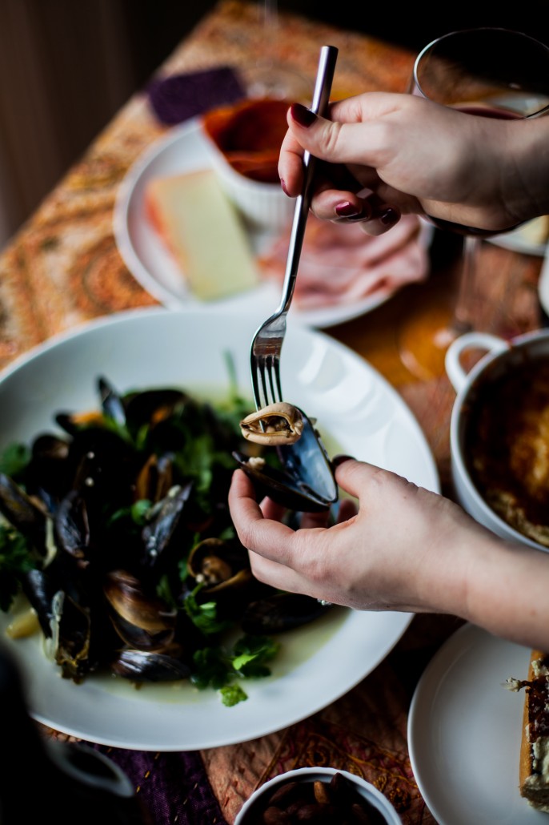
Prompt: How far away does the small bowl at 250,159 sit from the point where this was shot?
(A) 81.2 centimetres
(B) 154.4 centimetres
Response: A

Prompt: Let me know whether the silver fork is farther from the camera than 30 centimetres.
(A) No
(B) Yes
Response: B

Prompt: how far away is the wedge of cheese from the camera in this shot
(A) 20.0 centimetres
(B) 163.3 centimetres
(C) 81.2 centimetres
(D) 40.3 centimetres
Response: C

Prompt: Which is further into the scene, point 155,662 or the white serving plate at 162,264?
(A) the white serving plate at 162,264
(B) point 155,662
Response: A

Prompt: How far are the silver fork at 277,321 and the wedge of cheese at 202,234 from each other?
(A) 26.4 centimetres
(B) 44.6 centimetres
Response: A

